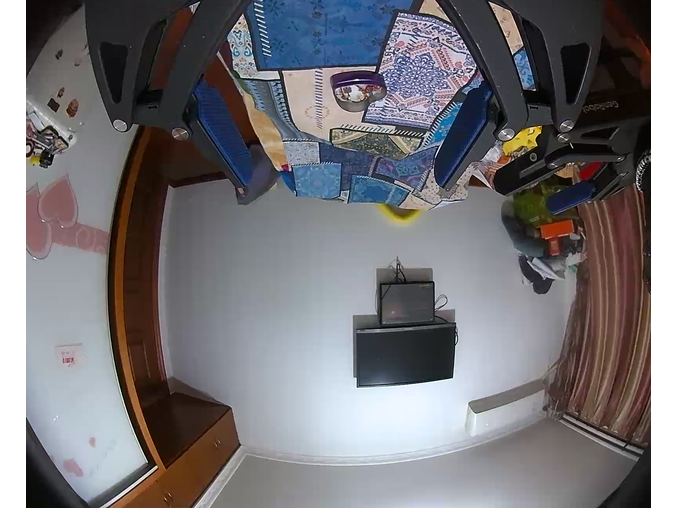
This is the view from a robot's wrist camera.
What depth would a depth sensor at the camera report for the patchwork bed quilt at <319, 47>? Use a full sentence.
By my estimate, the patchwork bed quilt at <319, 47> is 0.27 m from the camera.
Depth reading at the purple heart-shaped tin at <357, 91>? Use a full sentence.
Relative to the camera, the purple heart-shaped tin at <357, 91> sits at a depth of 0.38 m.
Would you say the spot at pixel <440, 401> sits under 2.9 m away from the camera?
yes
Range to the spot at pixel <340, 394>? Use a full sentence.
The range from the camera to the spot at pixel <340, 394> is 1.58 m.
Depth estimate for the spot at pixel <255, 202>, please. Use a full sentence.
The spot at pixel <255, 202> is at a depth of 1.79 m.
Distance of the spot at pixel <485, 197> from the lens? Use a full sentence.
The camera is separated from the spot at pixel <485, 197> by 1.75 m.
